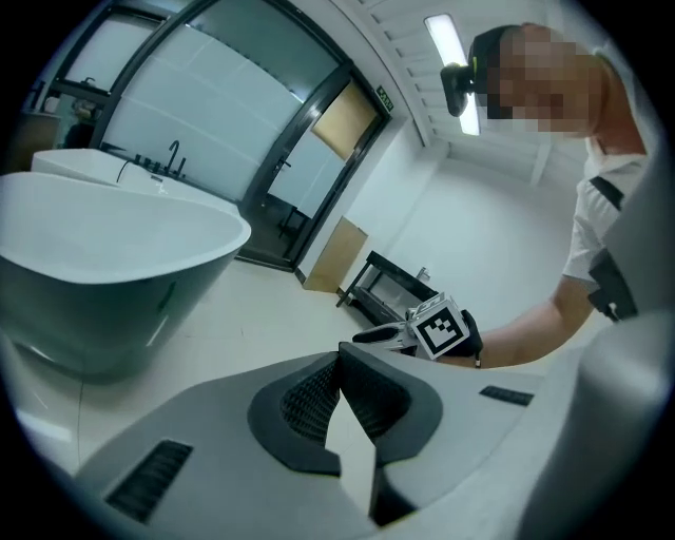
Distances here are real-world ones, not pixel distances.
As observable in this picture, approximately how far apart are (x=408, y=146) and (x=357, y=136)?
0.73m

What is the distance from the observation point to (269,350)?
2.686 ft

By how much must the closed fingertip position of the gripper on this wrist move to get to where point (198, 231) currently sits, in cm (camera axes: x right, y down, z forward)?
(-58.5, -20.1, 41.0)

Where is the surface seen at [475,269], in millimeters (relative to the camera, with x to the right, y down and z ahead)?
(1503, 23, 1451)

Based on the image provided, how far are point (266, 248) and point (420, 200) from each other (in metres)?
2.08

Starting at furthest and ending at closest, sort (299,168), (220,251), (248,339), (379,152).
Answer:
(379,152)
(299,168)
(248,339)
(220,251)

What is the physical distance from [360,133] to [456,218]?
156.0 cm

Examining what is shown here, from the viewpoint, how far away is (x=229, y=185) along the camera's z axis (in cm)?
116.4

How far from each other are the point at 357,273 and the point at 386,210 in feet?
3.16

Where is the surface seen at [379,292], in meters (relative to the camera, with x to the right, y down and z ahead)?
(0.518, 0.331, 2.026)

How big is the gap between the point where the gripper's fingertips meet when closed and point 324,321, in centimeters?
142.4

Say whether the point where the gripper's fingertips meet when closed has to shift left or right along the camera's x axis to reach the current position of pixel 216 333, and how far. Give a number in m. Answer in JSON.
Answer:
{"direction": "left", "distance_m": 0.655}

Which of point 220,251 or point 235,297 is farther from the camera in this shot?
point 235,297

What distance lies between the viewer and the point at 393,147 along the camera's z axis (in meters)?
1.59

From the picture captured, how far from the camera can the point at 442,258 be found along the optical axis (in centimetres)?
168.6

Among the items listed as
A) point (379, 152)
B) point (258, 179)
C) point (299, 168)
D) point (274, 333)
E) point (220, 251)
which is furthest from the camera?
point (379, 152)

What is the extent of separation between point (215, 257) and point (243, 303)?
919 mm

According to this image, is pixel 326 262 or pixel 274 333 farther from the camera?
pixel 326 262

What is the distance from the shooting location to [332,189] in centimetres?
178.6

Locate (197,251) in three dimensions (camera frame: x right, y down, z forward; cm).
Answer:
(-55.7, -6.2, 50.3)

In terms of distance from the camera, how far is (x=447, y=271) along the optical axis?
1629 mm

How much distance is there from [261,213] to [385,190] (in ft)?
4.92

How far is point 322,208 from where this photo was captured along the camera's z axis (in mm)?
1839

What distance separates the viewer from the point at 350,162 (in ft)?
5.64

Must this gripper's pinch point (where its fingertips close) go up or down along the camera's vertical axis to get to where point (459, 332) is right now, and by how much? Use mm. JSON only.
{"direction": "down", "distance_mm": 37}

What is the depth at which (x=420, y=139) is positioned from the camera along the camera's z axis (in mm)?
1781

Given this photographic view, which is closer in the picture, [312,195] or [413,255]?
[312,195]
